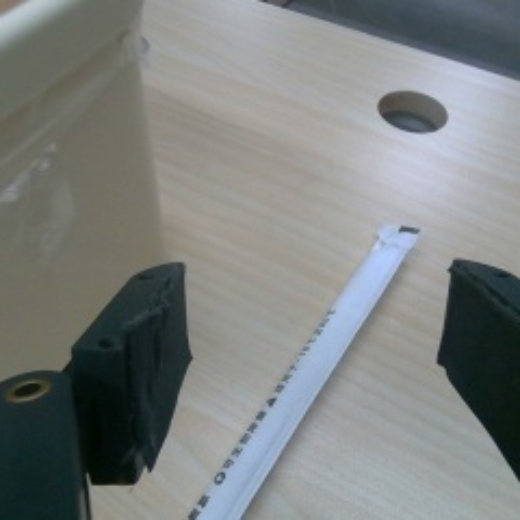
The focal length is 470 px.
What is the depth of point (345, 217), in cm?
27.4
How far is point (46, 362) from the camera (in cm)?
18.1
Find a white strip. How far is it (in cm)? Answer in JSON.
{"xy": [226, 499], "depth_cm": 18.4}
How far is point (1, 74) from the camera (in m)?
0.108
